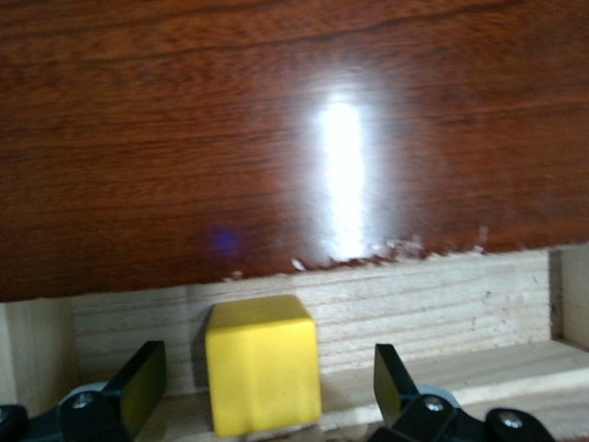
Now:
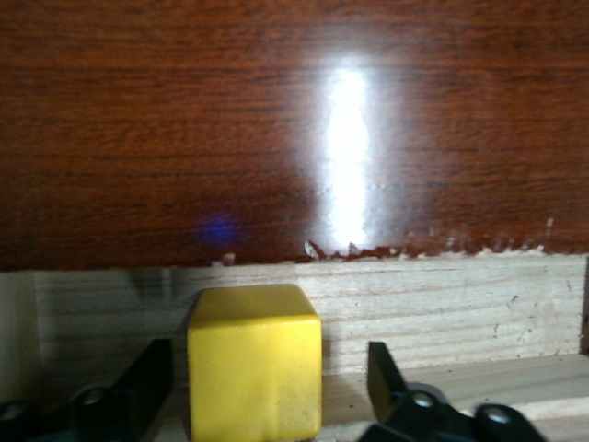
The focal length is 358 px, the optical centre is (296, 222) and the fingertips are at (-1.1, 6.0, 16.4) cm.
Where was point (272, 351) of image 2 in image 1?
[275, 350]
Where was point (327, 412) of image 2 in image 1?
[327, 402]
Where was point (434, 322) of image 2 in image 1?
[418, 320]
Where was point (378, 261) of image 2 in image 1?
[365, 269]
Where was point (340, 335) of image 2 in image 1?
[335, 337]
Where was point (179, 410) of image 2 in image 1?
[200, 409]
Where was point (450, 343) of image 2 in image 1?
[434, 337]
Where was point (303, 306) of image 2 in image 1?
[299, 311]
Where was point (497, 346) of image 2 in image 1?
[476, 338]
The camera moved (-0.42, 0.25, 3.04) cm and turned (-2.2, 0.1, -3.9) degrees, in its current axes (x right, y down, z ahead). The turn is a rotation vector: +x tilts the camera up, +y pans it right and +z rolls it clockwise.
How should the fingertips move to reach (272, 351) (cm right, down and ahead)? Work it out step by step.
In image 1: (275, 350)
Lens distortion: small
Without the rotation = (275, 350) rotated by (2.2, -0.1, 3.9) degrees = (267, 333)
Shift in y = 333 - 351 = -18 px
Pixels from centre = 333 - 222 = 111 px
Depth = (focal length * move down - pixels from centre * move ahead) / shift = (358 * 0.25 - 111 * 3.04) / (-18) = (89.5 - 337.44) / (-18) = -247.94 / (-18) = 13.8 cm
Right of the camera = (x - centre x) * depth / focal length = (272 - 296) * 13.8 / 358 = -0.9 cm
Down from the camera = (y - centre y) * depth / focal length = (351 - 222) * 13.8 / 358 = 5.0 cm
From the fingertips = (right, down, depth) - fingertips = (-0.9, 5.0, 13.8) - (-1.1, 6.0, 16.4) = (0.2, -1.0, -2.6) cm
Would the fingertips close on that exact spot? maybe
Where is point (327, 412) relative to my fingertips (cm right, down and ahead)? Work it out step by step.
In image 1: (327, 402)
Lens distortion: small
Without the rotation = (327, 402) rotated by (2.2, -0.1, 3.9) degrees = (314, 387)
Shift in y = 387 - 412 = -25 px
Pixels from centre = 387 - 222 = 165 px
Depth = (focal length * move down - pixels from centre * move ahead) / shift = (358 * 0.25 - 165 * 3.04) / (-25) = (89.5 - 501.6) / (-25) = -412.1 / (-25) = 16.5 cm
Right of the camera = (x - centre x) * depth / focal length = (327 - 296) * 16.5 / 358 = 1.4 cm
Down from the camera = (y - centre y) * depth / focal length = (412 - 222) * 16.5 / 358 = 8.8 cm
From the fingertips = (right, down, depth) - fingertips = (1.4, 8.8, 16.5) - (-1.1, 6.0, 16.4) = (2.5, 2.8, 0.1) cm
Would the fingertips close on that exact spot? no
